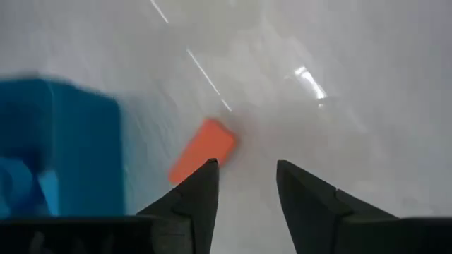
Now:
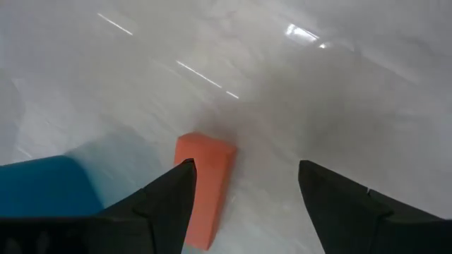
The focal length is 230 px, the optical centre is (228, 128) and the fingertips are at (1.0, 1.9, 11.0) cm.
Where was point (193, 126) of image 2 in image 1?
[216, 112]
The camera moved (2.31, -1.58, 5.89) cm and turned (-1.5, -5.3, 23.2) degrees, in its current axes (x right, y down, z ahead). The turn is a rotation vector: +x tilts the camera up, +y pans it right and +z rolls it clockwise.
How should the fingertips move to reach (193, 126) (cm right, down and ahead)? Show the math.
Match in image 1: (216, 112)
Lens distortion: small
With the camera's turn undone = (216, 112) rotated by (1.5, 5.3, -23.2) degrees = (230, 108)
Shift in x = 230 - 193 = 37 px
Pixels from centre = 230 - 228 = 2 px
Depth = (focal length · move right - pixels from centre · move ahead) / shift = (230 · 2.31 - 2 · 5.89) / 37 = (531.3 - 11.78) / 37 = 519.52 / 37 = 14.0 cm
Right of the camera = (x - centre x) · depth / focal length = (193 - 228) · 14.0 / 230 = -2.1 cm
Down from the camera = (y - centre y) · depth / focal length = (126 - 128) · 14.0 / 230 = -0.1 cm
From the fingertips = (right, down, depth) - fingertips = (-2.1, -0.1, 14.0) - (1.0, 1.9, 11.0) = (-3.1, -2.0, 3.0) cm
Would the fingertips close on that exact spot? no
